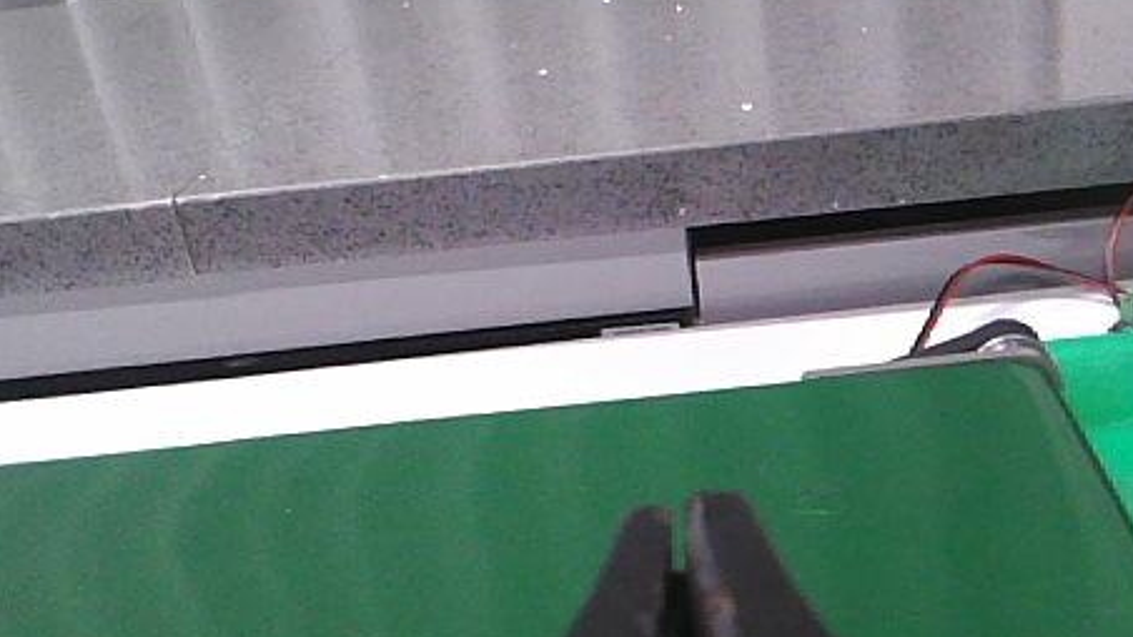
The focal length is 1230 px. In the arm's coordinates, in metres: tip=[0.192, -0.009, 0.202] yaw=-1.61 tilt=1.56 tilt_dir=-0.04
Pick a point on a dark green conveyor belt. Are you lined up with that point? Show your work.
Dark green conveyor belt: pixel (480, 590)
Where the gripper would land, going straight down: below the picture
Offset right in the picture ~ -0.071 m
Offset up in the picture ~ 0.173 m
Picture right, in the arm's axes = (cos(yaw), sin(yaw)) = (cos(-1.61), sin(-1.61)) = (-0.039, -0.999)
Picture up, in the arm's axes = (-sin(yaw), cos(yaw)) = (0.999, -0.039)
Move = offset right * picture right + offset up * picture up = -0.071 * (-0.039, -0.999) + 0.173 * (0.999, -0.039) = (0.176, 0.064) m
Target = tip + move = (0.192, -0.009) + (0.176, 0.064) = (0.368, 0.055) m
Length of the move = sqrt(0.176**2 + 0.064**2) = 0.187 m
Lined up (within 0.02 m)? 0.187 >= 0.02, so no
